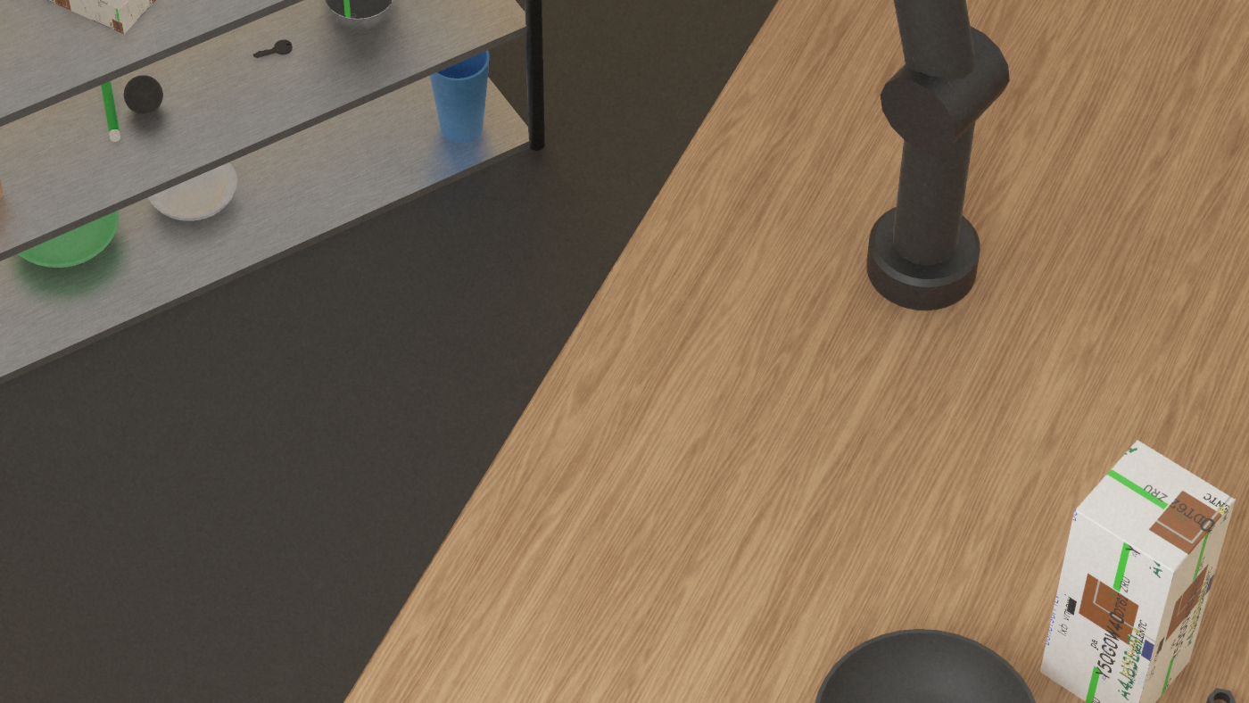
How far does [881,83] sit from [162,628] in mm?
998

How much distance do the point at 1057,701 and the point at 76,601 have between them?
1259 mm

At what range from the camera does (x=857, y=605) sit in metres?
2.057

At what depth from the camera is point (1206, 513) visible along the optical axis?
1.875 metres

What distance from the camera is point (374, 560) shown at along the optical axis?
299.7cm

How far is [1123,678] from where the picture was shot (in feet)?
6.435

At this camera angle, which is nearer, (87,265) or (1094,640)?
(1094,640)

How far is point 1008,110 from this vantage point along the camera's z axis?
2.337 meters

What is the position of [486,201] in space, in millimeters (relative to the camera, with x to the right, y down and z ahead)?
(-149, -162, 3286)

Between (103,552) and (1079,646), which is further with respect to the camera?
(103,552)

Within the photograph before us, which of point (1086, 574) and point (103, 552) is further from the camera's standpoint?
point (103, 552)

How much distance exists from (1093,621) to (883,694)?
15.2 cm

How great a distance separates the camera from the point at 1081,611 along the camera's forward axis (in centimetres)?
194.4

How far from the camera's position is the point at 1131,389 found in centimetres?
217.1

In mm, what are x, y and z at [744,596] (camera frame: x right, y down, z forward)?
(81, 166, 2060)

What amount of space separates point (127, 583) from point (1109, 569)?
4.413ft

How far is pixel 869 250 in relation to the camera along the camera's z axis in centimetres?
221.3
